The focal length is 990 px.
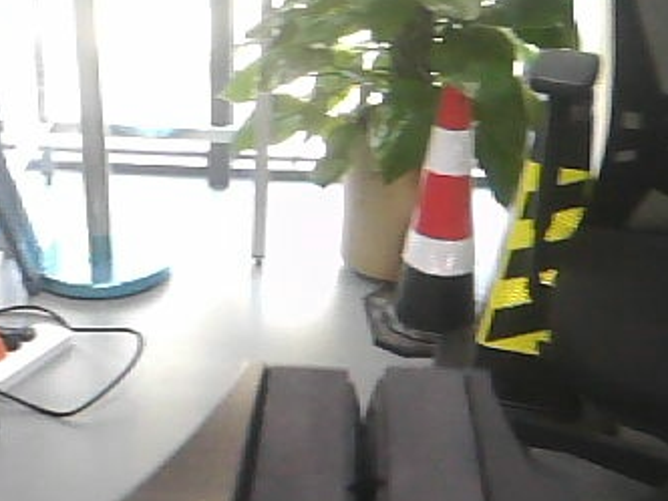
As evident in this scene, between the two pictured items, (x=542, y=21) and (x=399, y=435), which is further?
(x=542, y=21)

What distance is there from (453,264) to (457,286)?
4.7 centimetres

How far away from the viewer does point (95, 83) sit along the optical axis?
77.45 inches

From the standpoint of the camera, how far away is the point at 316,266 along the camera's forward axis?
2271 mm

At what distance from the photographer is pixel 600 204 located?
1.412 m

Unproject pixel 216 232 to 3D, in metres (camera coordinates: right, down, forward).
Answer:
(-0.286, -0.046, 2.437)

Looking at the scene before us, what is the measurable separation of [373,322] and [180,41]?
1.045 metres

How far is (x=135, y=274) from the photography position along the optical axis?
211.3 centimetres

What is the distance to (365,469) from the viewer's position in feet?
0.322

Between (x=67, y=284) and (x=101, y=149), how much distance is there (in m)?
0.286

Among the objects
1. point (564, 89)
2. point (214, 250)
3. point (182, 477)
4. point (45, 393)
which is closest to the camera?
point (182, 477)

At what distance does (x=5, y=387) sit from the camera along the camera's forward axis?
1.733 meters

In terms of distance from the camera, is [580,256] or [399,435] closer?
[399,435]

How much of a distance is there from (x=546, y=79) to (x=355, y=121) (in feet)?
2.890

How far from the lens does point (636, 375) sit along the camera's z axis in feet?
3.371

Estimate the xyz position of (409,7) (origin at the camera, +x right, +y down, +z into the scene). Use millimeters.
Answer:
(139, -445, 1800)

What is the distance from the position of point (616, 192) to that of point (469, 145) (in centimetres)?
46.6

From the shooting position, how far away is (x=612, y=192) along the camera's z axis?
4.603 ft

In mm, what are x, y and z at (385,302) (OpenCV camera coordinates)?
(109, 108, 2071)

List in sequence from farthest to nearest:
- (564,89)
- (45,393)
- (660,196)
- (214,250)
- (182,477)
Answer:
(214,250), (45,393), (660,196), (564,89), (182,477)

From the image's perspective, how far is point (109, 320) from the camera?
6.528ft

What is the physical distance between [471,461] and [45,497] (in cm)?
148.9

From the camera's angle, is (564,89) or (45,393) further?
(45,393)
